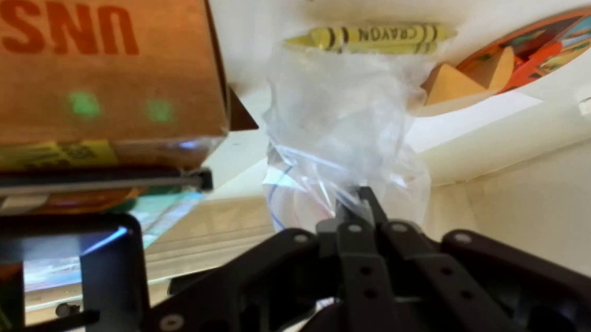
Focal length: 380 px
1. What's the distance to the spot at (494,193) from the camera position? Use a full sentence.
Along the camera's viewing axis, the spot at (494,193) is 0.770 m out.
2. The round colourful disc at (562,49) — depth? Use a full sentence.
The z-distance from the camera to the round colourful disc at (562,49) is 0.243 m.
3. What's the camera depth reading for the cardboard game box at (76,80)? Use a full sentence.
The distance from the camera to the cardboard game box at (76,80) is 0.092 m.
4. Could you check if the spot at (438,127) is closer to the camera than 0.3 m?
no
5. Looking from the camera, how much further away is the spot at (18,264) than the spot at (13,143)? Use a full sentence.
The distance from the camera to the spot at (18,264) exceeds that to the spot at (13,143) by 0.065 m.
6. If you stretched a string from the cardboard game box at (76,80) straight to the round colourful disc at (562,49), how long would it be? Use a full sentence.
A string stretched from the cardboard game box at (76,80) to the round colourful disc at (562,49) would measure 0.270 m.
